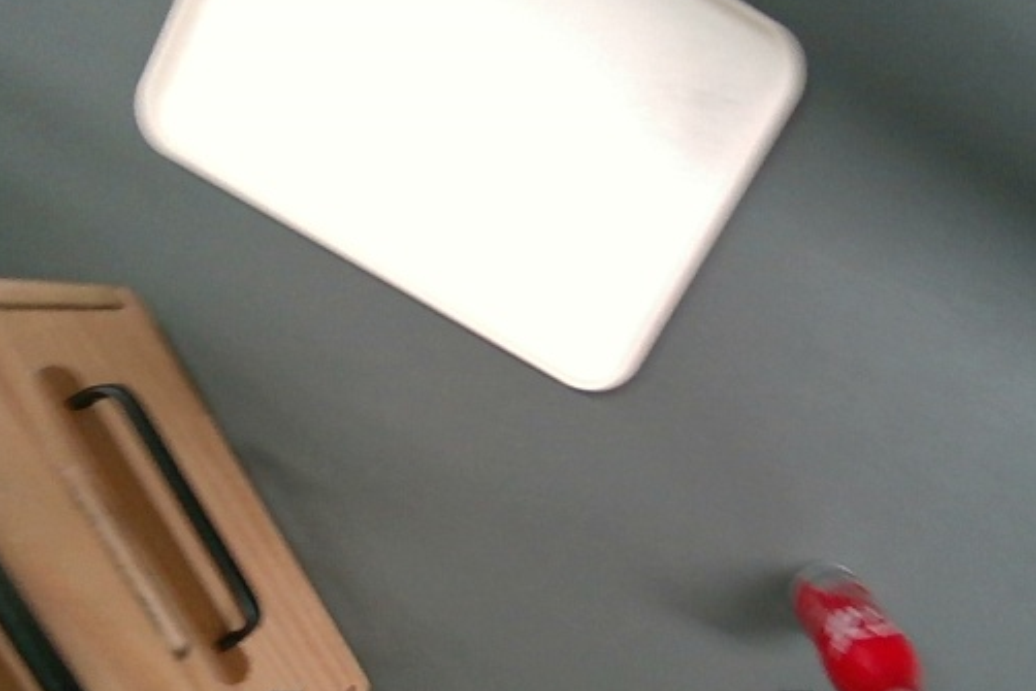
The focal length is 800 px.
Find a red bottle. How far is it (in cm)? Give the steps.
Position in the image: (869, 661)
Edges: (839, 688), (906, 637)
Span in pixels = √((906 - 839)² + (688 - 637)²) = 84 px
Actual span ≈ 5.0 cm
Depth = focal length × actual span / span in pixels = 800 × 5.0 / 84 = 47.6 cm
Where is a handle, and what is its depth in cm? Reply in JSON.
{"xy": [100, 392], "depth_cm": 44.5}
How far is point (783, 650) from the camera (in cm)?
59.0
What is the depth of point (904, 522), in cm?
56.9
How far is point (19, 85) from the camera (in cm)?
54.4
